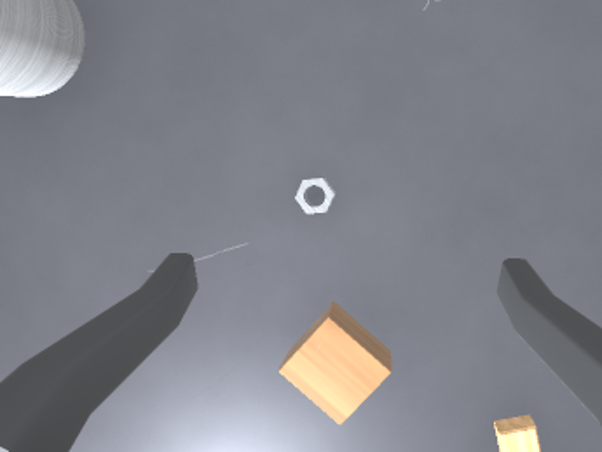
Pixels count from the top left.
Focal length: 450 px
Question: Guess how far the surface at column 21, row 150 is from the lens.
Answer: 24.2 cm.

Question: Please estimate how far the nut located at column 304, row 199 lies from the block located at column 337, row 363.
Answer: 7.6 cm.

Question: What's the camera's distance to the block located at column 337, row 363?
Answer: 20.4 cm.

Question: Looking at this photo, what's the depth of the nut located at column 304, row 199?
Answer: 21.1 cm.

Question: depth of the surface at column 135, row 428
Answer: 25.3 cm.

Question: depth from camera for the surface at column 23, row 35
Answer: 18.8 cm.

